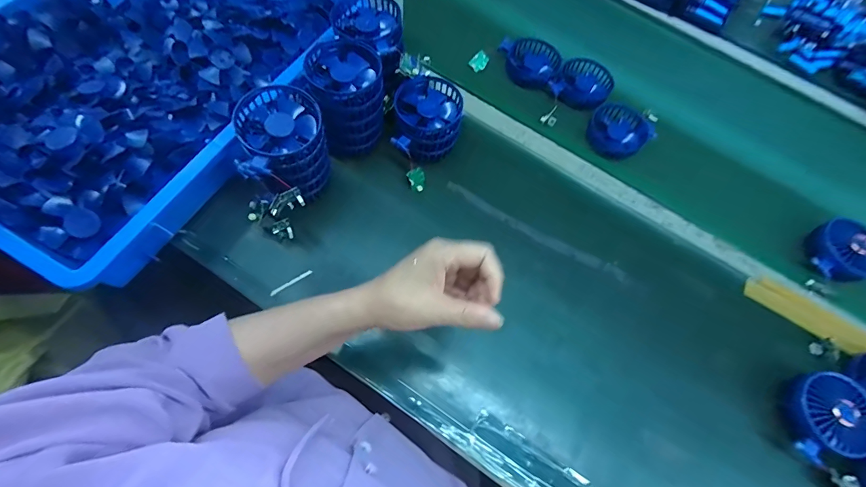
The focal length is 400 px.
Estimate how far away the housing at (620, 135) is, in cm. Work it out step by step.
Opposite edges: (586, 131), (655, 131)
Physical span ≈ 11.0 cm
Apparent span = 655 - 586 = 69 px
Distance from the camera = focal length · physical span / apparent span = 400 · 11.0 / 69 = 63.8 cm
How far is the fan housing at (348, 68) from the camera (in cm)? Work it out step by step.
Opposite edges: (303, 70), (383, 70)
Physical span ≈ 9.8 cm
Apparent span = 383 - 303 = 80 px
Distance from the camera = focal length · physical span / apparent span = 400 · 9.8 / 80 = 49.0 cm
